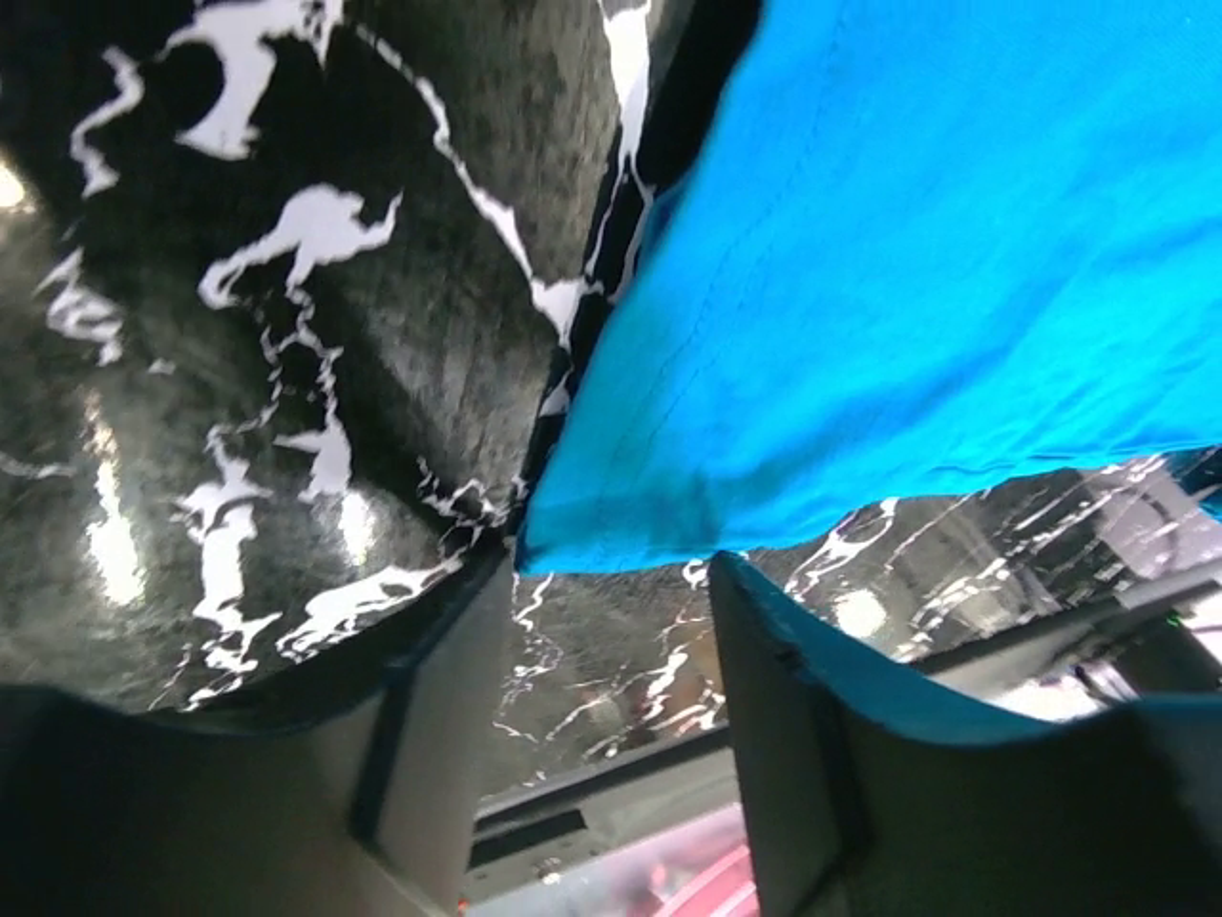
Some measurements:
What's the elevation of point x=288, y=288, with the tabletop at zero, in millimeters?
Approximately 0 millimetres.
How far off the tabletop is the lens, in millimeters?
Approximately 79 millimetres.
